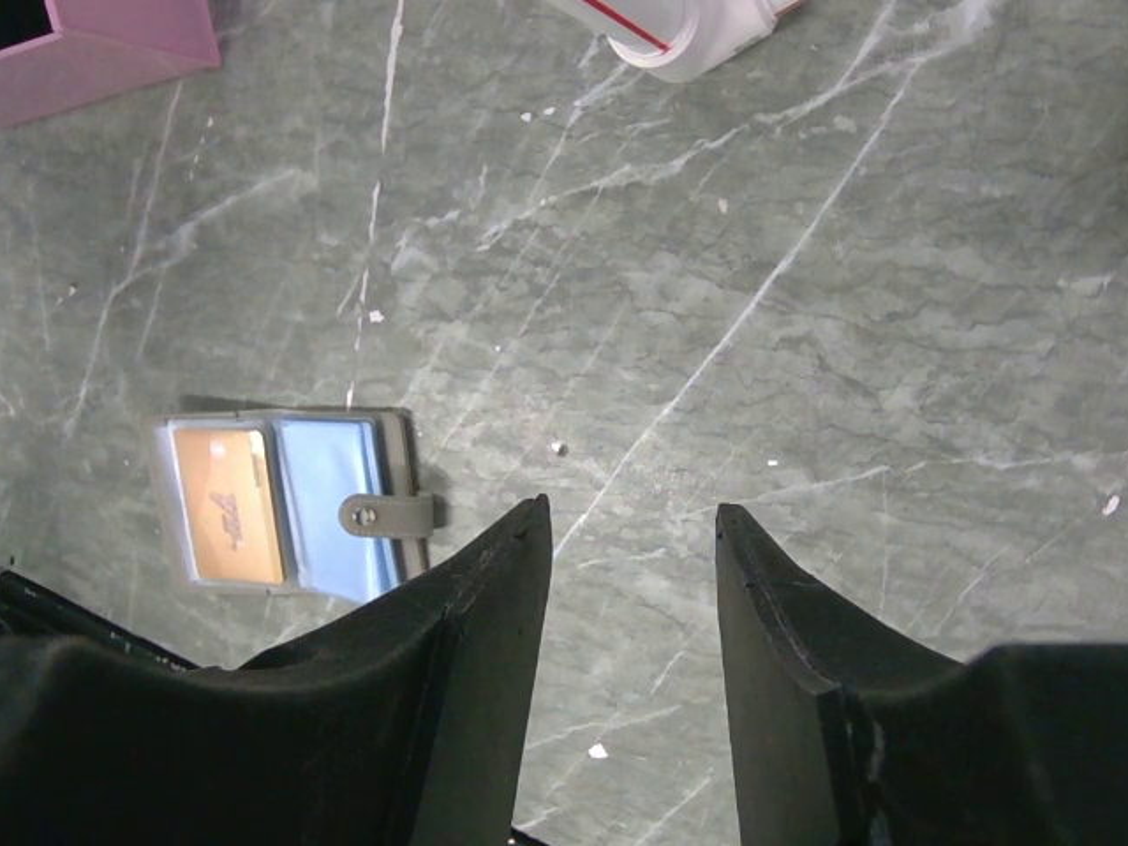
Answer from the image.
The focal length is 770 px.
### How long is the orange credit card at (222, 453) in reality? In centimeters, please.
8.4 cm or so.

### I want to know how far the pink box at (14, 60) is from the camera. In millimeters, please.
Maybe 327 mm.

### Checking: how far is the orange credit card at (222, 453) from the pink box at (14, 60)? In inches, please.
Best guess: 7.6 in.

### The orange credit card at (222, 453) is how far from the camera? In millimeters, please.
Close to 399 mm.

